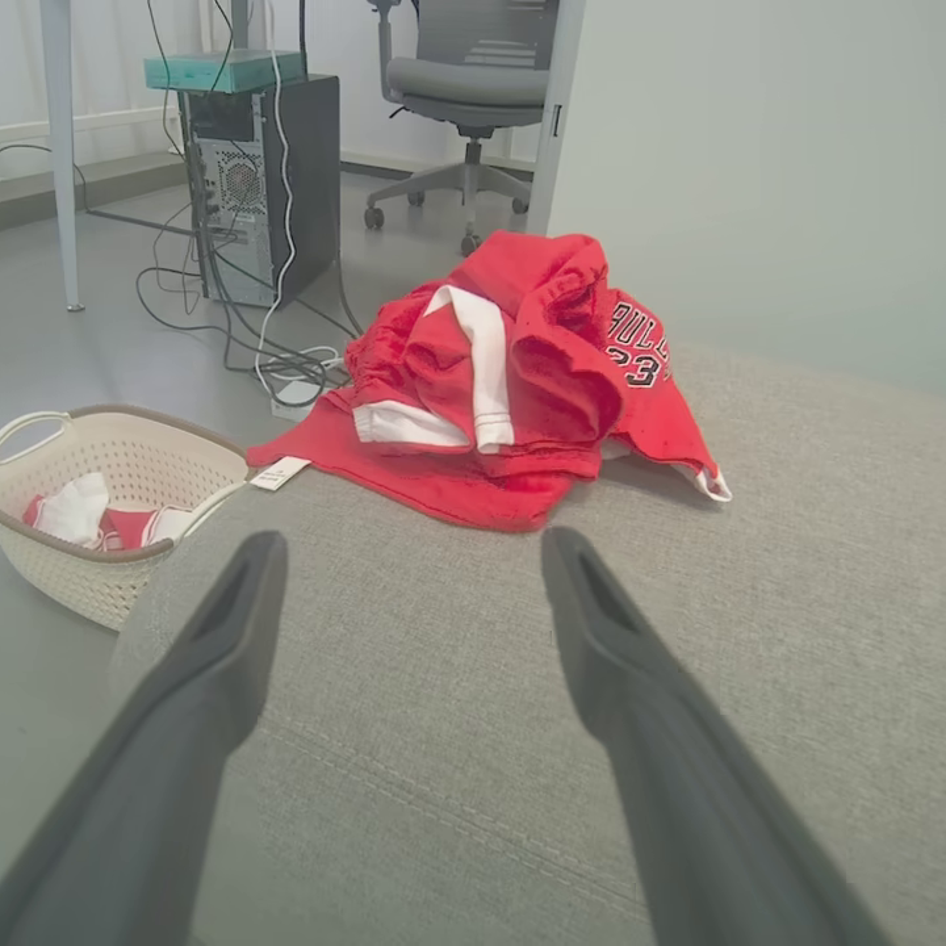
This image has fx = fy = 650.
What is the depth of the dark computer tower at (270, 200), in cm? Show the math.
True size ≈ 44.9 cm
Edges: (259, 88), (281, 303)
Apparent size = √((281 - 259)² + (303 - 88)²) = 216 px
Depth = focal length × true size / apparent size = 650 × 44.9 / 216 = 135.1 cm
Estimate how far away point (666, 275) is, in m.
0.843
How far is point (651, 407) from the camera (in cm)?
36.1
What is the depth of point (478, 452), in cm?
36.1
